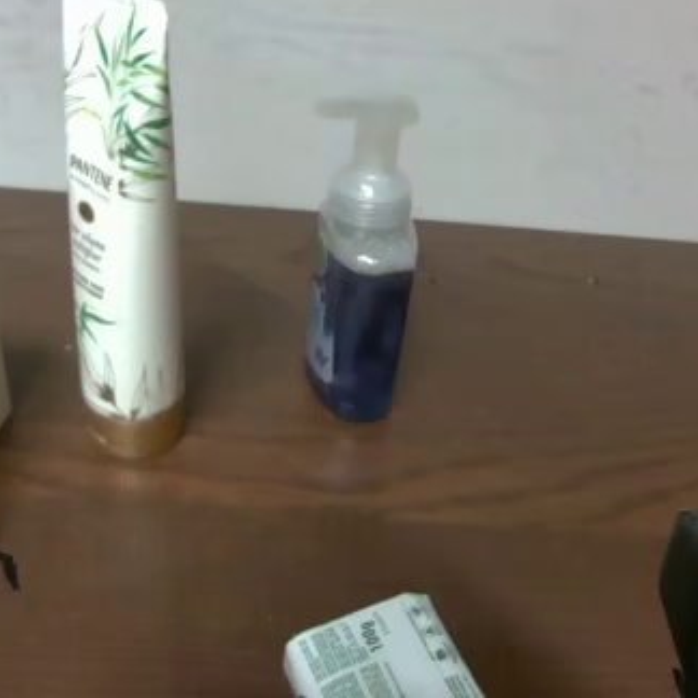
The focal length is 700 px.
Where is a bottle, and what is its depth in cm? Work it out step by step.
Pixel: (369, 242)
Endpoints: (318, 256), (415, 261)
Apparent size = √((415 - 318)² + (261 - 256)²) = 97 px
Real size ≈ 4.9 cm
Distance = focal length · real size / apparent size = 700 · 4.9 / 97 = 35.4 cm
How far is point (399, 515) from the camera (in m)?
0.326
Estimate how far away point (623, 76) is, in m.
0.545
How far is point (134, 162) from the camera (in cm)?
26.4
